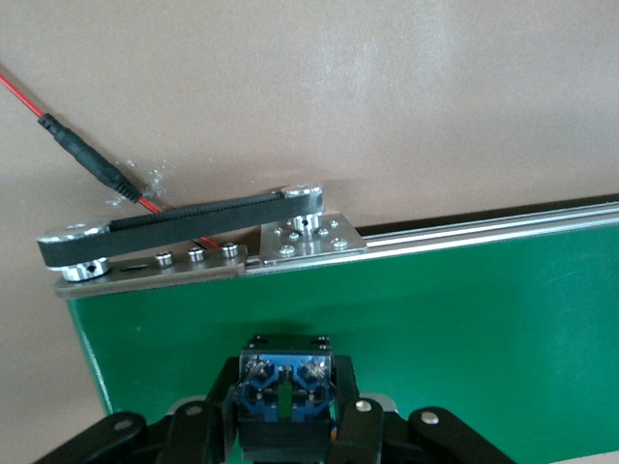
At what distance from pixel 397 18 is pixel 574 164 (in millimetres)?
149

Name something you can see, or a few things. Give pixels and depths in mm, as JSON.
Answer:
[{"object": "pulley", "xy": [85, 270], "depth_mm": 156}]

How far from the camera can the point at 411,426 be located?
0.108 meters

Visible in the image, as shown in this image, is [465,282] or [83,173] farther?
[83,173]

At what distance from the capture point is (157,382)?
0.174 m

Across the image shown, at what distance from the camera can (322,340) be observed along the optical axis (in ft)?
0.521

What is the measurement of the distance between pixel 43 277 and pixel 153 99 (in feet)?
0.407

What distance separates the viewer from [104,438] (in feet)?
0.332

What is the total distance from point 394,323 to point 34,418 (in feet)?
0.805

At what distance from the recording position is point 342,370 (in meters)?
0.145

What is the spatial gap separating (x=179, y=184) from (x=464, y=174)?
17.2 centimetres

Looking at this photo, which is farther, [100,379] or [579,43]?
[579,43]

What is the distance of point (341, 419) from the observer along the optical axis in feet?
0.362

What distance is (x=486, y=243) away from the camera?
0.172 metres

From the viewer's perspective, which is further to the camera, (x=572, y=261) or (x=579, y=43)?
(x=579, y=43)

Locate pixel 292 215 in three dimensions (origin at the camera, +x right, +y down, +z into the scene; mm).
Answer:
(-10, -10, 184)

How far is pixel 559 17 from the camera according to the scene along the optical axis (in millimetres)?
212

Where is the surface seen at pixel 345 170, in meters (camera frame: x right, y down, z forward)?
(0.020, -0.039, 0.223)
